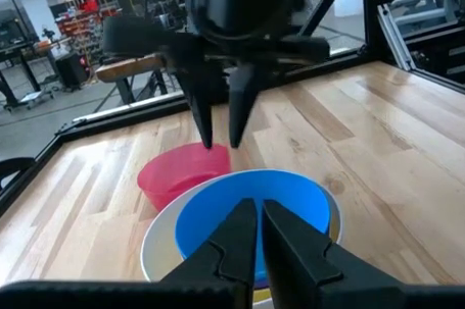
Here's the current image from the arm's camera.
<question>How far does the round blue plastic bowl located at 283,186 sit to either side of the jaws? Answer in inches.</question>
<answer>Best guess: 1.5 inches to the right.</answer>
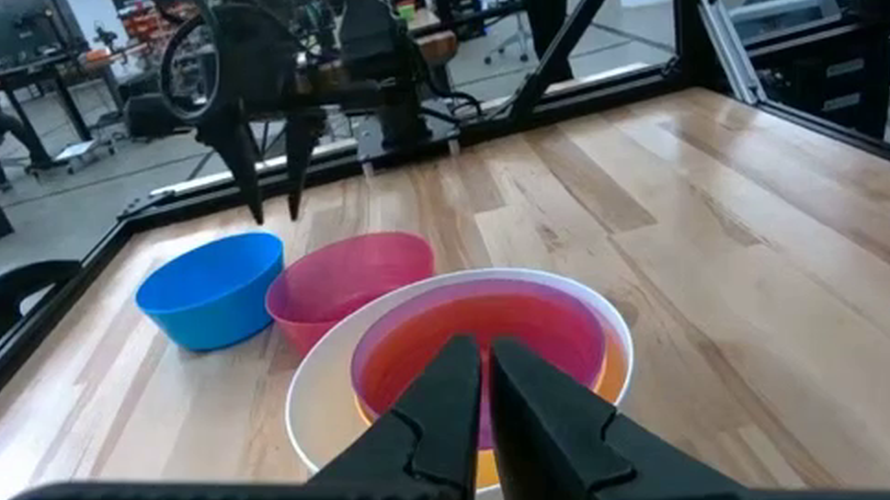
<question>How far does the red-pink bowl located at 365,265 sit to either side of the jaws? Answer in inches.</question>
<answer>Best guess: 2.5 inches to the left.</answer>
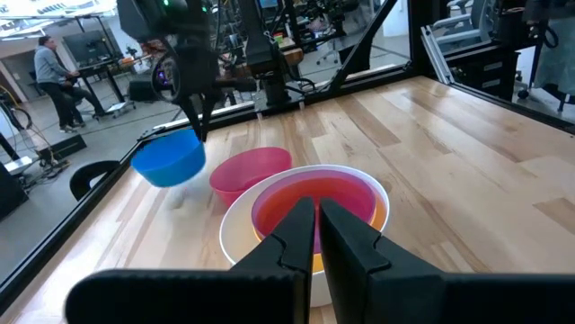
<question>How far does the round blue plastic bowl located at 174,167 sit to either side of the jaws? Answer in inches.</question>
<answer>Best guess: 7.4 inches to the left.</answer>
